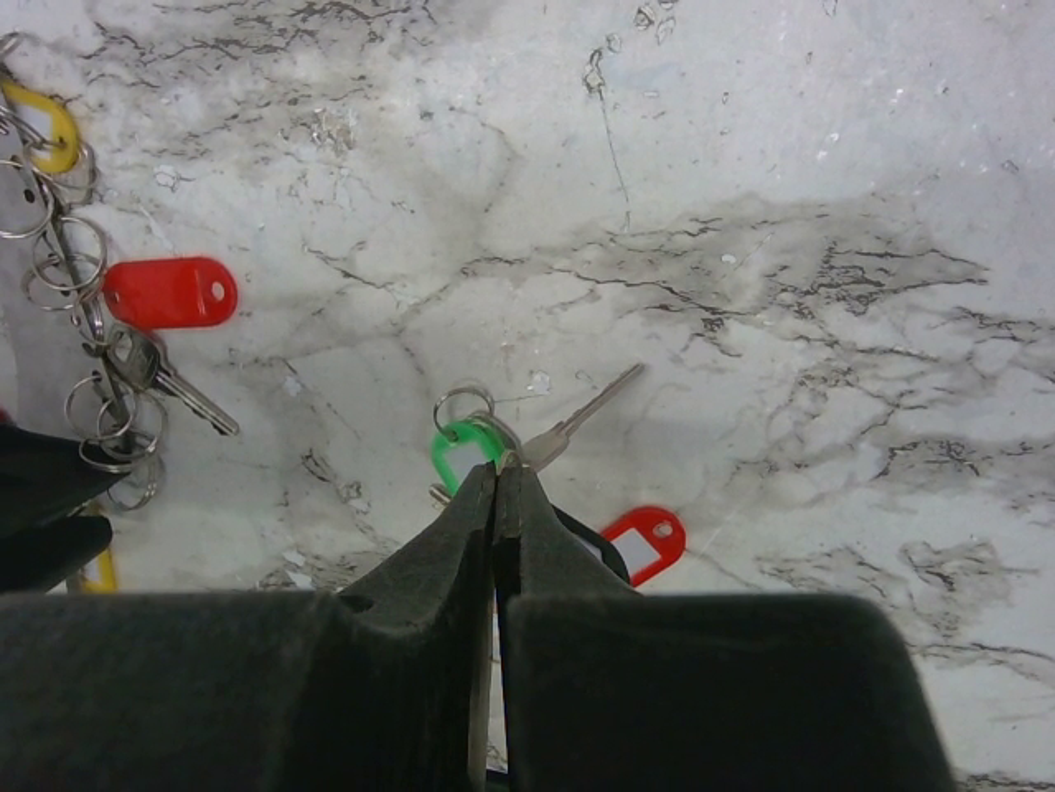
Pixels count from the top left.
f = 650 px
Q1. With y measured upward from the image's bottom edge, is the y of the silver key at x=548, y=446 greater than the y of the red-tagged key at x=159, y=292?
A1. No.

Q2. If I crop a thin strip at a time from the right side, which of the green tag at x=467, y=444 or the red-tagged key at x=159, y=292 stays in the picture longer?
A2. The red-tagged key.

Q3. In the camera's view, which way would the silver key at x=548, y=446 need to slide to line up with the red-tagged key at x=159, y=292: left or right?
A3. Left.

